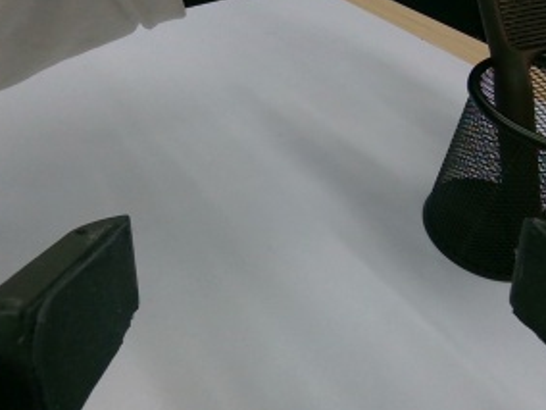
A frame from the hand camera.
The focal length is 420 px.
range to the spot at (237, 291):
23.2 centimeters
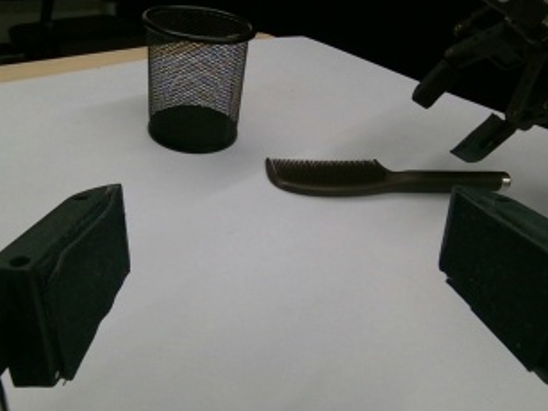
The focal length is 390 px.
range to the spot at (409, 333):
22.8 centimeters
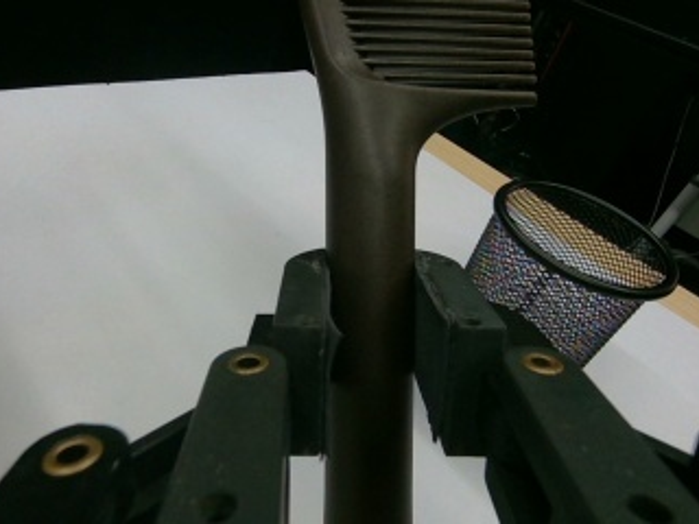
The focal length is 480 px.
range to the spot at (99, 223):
29.1 centimeters
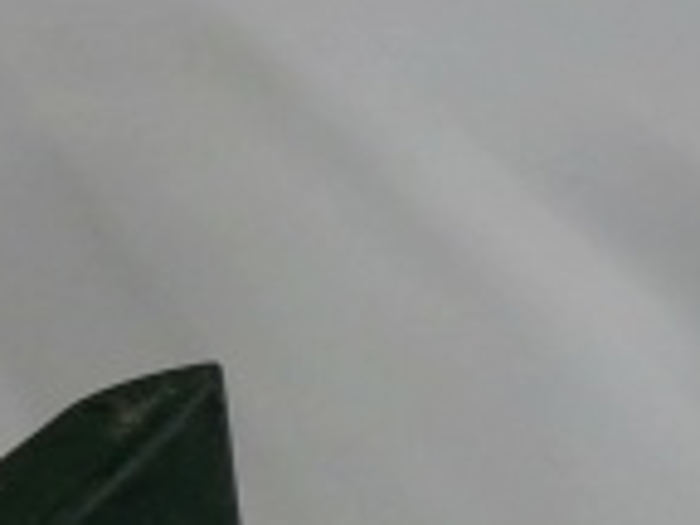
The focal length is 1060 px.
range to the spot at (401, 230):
31.9 centimeters
